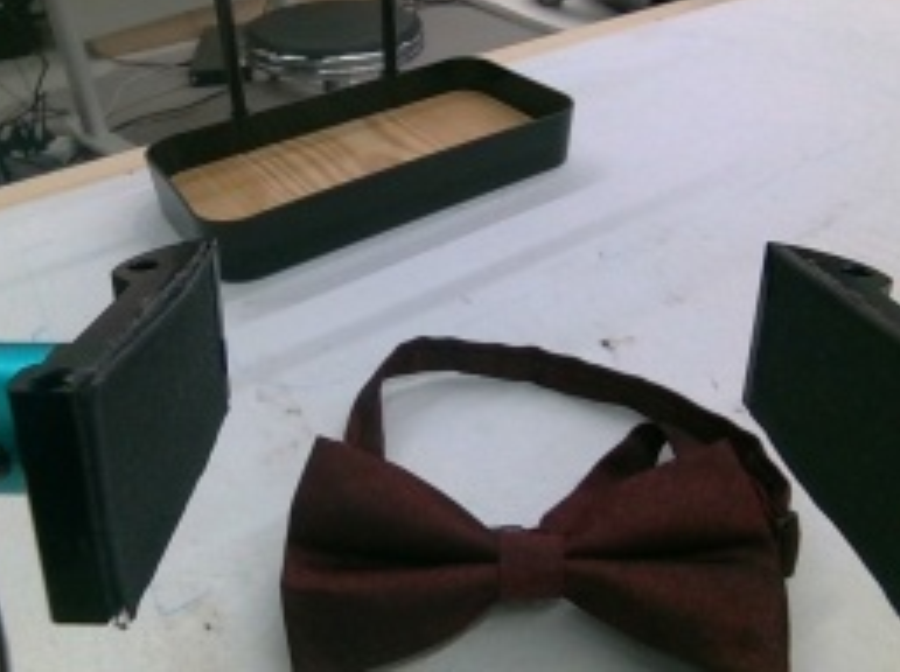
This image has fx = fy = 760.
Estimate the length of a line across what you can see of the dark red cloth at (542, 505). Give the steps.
Physical size ~ 13.5 cm
Endpoints: (295, 505), (786, 505)
Size in pixels = 786 - 295 = 491 px
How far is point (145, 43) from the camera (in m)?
2.483
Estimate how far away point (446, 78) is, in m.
0.447
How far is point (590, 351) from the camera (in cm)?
27.7
